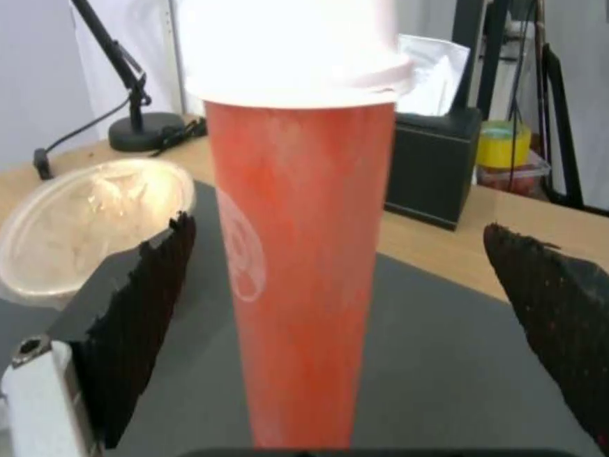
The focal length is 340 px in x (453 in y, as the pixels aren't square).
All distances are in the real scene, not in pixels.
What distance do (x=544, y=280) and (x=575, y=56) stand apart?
2566 mm

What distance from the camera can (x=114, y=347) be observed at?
2.95 inches

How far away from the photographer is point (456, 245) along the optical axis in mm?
387

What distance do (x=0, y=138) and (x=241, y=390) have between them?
0.993 meters

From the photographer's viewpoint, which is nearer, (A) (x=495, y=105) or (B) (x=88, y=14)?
(B) (x=88, y=14)

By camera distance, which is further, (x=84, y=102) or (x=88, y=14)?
(x=84, y=102)

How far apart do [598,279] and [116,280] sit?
0.121m

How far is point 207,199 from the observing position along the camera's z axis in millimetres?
486

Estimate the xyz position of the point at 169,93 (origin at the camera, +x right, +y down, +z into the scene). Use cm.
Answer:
(-33.6, -25.2, 84.6)

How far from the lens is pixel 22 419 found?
0.184 ft

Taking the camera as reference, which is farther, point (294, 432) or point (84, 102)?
point (84, 102)

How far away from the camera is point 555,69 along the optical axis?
1.677 metres

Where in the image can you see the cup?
[300,257]

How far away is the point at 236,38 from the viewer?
108mm

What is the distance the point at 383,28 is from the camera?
4.13 inches

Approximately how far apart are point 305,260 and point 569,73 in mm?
2591

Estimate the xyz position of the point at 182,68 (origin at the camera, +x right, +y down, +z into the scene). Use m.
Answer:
(-0.301, -0.296, 0.839)

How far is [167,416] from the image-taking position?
9.38 inches
